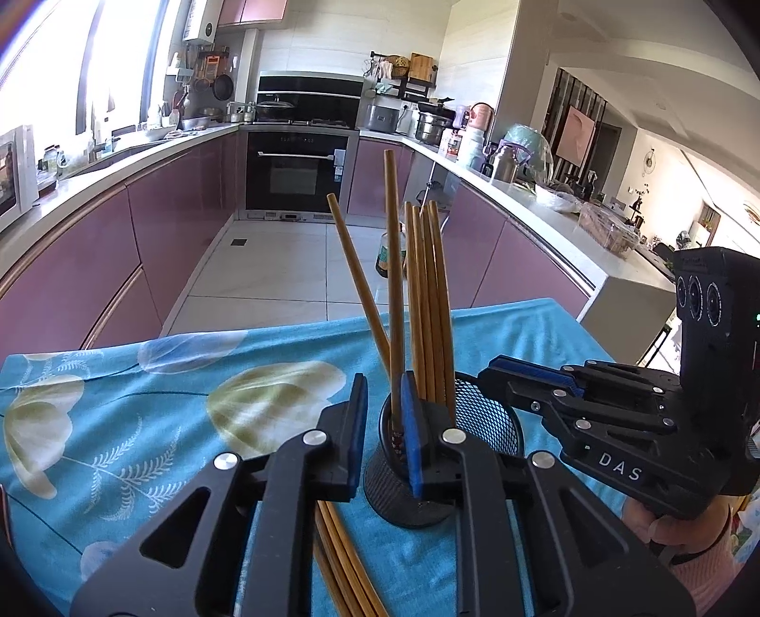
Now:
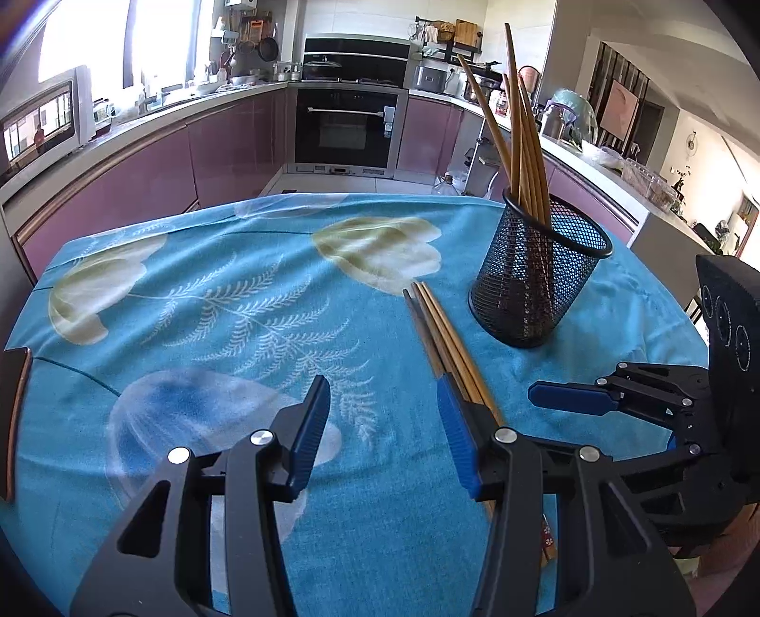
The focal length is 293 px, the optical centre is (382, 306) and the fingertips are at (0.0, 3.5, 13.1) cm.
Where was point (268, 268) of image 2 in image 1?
[167, 447]
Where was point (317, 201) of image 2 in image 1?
[214, 347]
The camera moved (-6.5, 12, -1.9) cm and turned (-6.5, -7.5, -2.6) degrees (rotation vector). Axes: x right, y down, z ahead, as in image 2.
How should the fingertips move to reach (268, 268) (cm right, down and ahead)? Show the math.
Same point in image 1: (167, 447)
Lens distortion: too large to triangulate
Estimated depth ≈ 22.8 cm
Right of the camera ≈ -9.5 cm
Down from the camera ≈ -3.1 cm
From the fingertips = (right, down, depth) − fingertips = (-9.5, -3.1, 22.8) − (0.0, 3.5, 13.1) = (-9.5, -6.6, 9.7) cm
If I closed now, would that point be between the fingertips? no
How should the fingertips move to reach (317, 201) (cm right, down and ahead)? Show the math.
Same point in image 1: (214, 347)
Lens distortion: too large to triangulate
Estimated depth ≈ 30.6 cm
Right of the camera ≈ -7.3 cm
Down from the camera ≈ -11.7 cm
From the fingertips = (right, down, depth) − fingertips = (-7.3, -11.7, 30.6) − (0.0, 3.5, 13.1) = (-7.3, -15.2, 17.5) cm
If I closed now, would that point be between the fingertips? no
